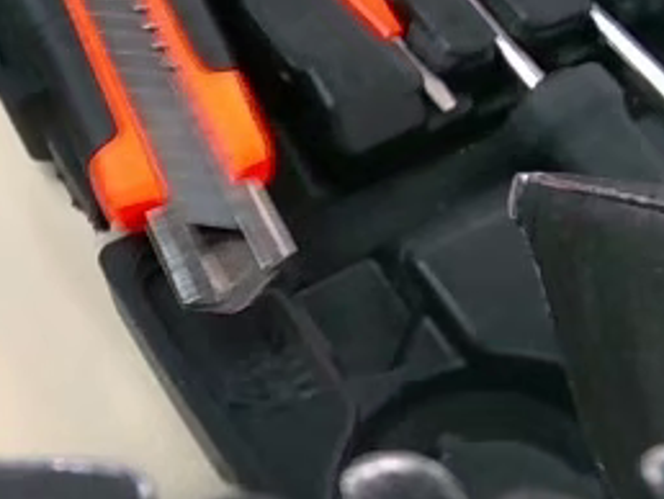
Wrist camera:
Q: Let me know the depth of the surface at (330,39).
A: Roughly 20.7 cm from the viewpoint.
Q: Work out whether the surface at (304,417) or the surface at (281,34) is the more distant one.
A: The surface at (281,34) lies farther out.
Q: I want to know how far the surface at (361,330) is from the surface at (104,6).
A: Around 7.5 cm, point to point.
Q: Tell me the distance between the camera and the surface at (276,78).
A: Somewhere near 20.7 cm.
